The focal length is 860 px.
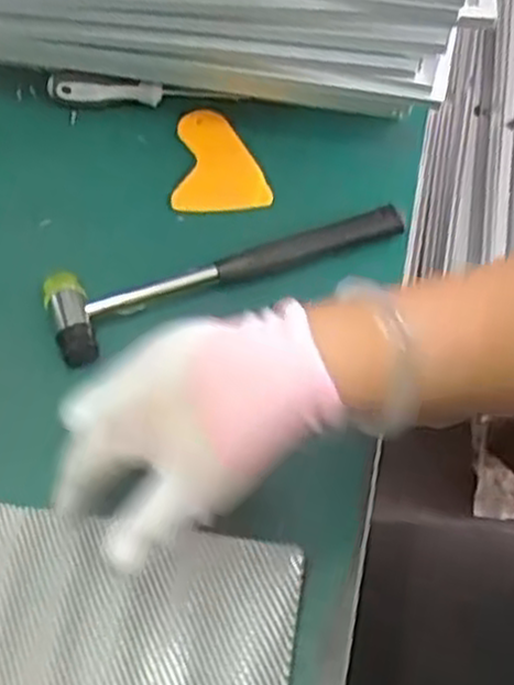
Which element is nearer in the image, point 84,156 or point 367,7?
point 367,7

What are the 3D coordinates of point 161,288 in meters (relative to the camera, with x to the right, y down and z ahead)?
(-0.062, -0.035, 0.555)

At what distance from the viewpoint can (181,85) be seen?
62.1cm

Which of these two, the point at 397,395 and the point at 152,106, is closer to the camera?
the point at 397,395

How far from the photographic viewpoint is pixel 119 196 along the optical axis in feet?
2.015

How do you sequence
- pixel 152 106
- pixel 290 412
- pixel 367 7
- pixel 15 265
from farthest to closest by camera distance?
1. pixel 152 106
2. pixel 15 265
3. pixel 367 7
4. pixel 290 412

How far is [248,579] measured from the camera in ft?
1.521

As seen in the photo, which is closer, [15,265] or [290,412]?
[290,412]

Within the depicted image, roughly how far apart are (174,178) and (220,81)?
0.079 meters

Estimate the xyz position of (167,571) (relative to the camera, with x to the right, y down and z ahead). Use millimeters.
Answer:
(-48, 121, 467)

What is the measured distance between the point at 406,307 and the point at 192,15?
0.876 ft

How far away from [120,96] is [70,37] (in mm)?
70

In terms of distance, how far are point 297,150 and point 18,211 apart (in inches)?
8.30

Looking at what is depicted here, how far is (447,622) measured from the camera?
1.938ft

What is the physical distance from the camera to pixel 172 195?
616mm

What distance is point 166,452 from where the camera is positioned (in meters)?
0.409

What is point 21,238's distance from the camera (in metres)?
0.595

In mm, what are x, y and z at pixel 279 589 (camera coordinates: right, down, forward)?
(11, 128, 461)

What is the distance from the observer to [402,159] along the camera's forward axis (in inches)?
25.40

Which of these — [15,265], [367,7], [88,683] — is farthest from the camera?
[15,265]

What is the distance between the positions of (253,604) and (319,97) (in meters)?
0.340

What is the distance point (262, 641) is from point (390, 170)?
0.351 meters

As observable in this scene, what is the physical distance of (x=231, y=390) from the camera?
1.347 feet
